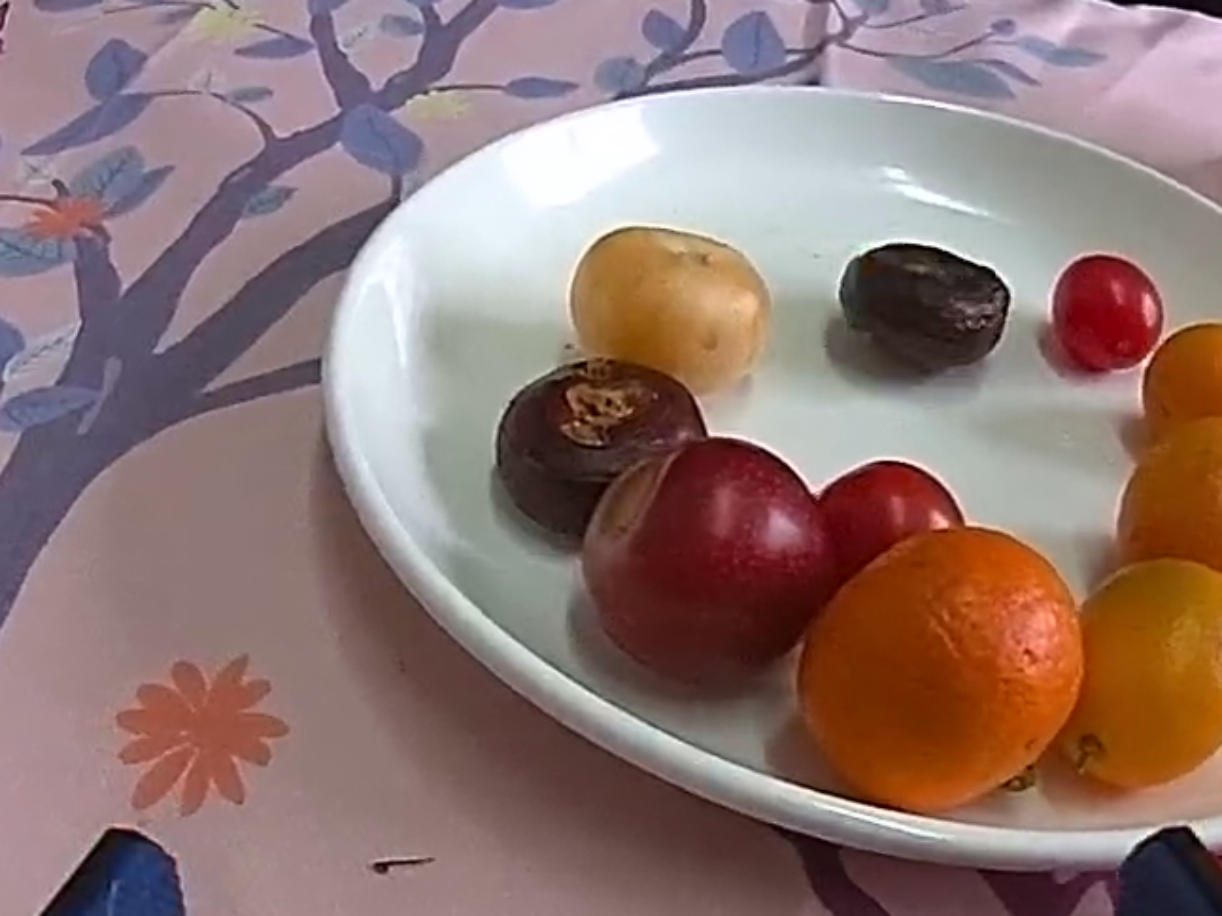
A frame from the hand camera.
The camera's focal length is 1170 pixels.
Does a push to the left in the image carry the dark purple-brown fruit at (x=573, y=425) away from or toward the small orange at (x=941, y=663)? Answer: away from
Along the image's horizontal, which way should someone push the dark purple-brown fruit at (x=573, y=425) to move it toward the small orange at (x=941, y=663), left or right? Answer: right
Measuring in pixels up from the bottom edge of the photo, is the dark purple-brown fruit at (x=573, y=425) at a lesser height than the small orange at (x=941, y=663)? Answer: no
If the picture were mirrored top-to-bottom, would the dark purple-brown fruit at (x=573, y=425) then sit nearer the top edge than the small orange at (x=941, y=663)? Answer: no
